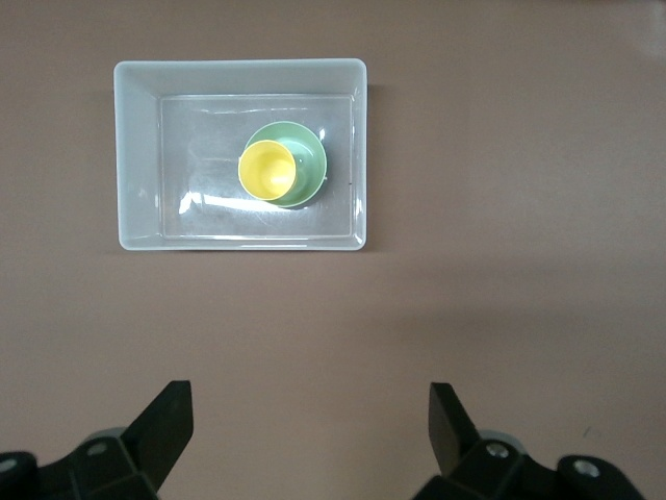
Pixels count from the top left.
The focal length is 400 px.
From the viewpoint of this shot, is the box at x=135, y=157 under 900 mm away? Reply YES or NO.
YES

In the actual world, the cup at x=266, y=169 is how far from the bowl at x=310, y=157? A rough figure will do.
78 mm

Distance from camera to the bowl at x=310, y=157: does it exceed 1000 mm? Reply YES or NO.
NO

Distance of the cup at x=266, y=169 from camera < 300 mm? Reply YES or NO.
NO

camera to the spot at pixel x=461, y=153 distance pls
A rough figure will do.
609 mm

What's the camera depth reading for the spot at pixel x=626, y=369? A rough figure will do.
624 mm

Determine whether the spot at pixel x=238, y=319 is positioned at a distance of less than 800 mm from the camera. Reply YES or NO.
YES

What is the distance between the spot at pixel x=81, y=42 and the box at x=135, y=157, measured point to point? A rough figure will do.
220 mm

